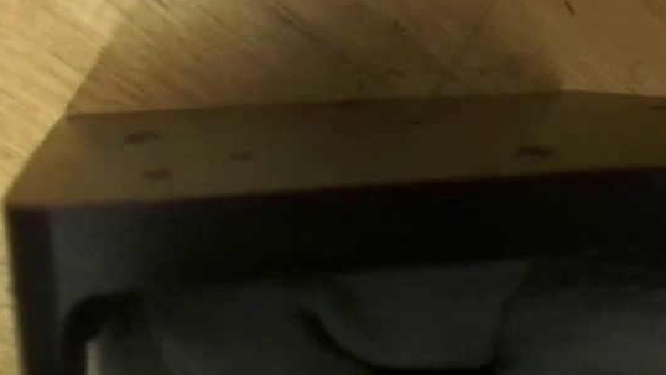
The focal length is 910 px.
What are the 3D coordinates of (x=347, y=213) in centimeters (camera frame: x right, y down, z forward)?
(0.1, 0.3, 9.9)

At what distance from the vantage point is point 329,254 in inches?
3.93

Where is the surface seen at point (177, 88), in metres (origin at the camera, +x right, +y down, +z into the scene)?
(-0.039, -0.024, 0.227)

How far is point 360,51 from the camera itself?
236 millimetres

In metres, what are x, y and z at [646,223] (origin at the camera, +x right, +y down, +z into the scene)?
(0.036, 0.004, 0.109)

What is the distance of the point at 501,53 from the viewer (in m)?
0.245

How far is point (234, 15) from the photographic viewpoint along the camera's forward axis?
0.228 meters

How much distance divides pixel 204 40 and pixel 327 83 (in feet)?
0.108

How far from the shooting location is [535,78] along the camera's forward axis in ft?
0.815

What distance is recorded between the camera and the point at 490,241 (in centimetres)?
10.4

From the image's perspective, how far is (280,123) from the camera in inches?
7.00

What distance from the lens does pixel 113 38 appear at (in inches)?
8.72

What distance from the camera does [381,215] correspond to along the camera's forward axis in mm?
100

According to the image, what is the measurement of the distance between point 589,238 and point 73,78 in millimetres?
150
